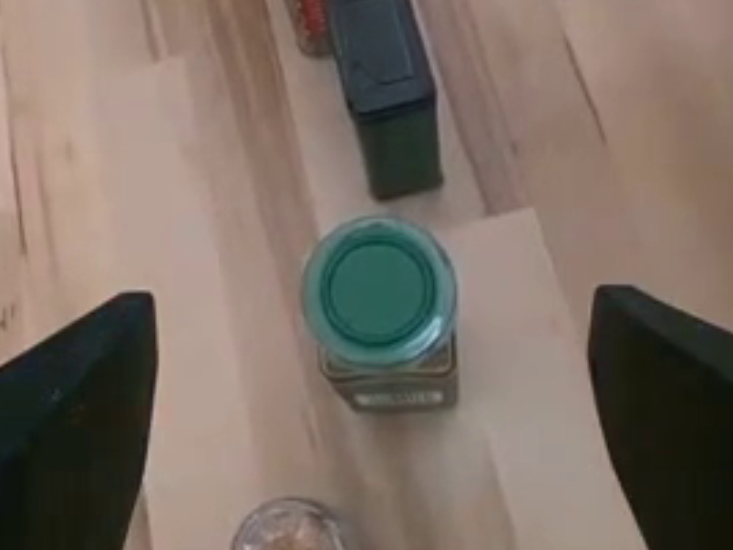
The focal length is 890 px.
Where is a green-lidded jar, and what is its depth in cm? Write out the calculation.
Location: (378, 275)
Edge pixels: (305, 316), (455, 312)
Size in the image = √((455 - 305)² + (316 - 312)²) = 150 px
Physical size ≈ 4.3 cm
Depth = focal length · physical size / size in the image = 890 · 4.3 / 150 = 25.5 cm
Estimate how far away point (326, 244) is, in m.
0.267
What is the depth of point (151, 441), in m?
0.361
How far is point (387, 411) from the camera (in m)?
0.349
